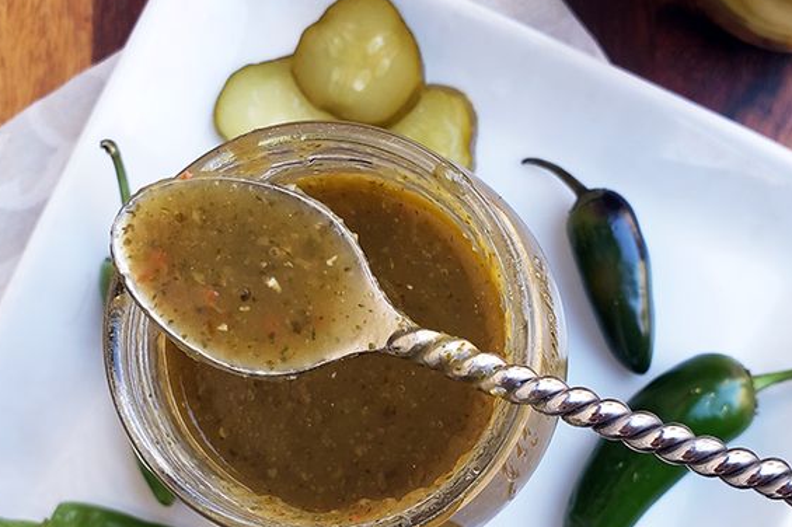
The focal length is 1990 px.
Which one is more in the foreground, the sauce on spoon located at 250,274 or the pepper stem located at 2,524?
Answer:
the sauce on spoon
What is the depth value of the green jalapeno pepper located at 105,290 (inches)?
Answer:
~15.0 inches
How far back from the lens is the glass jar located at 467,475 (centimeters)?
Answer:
~33.9 centimeters
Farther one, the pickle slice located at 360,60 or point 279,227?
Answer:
the pickle slice located at 360,60
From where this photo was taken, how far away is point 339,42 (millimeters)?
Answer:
~382 millimeters
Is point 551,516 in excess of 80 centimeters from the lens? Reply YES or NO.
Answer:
NO
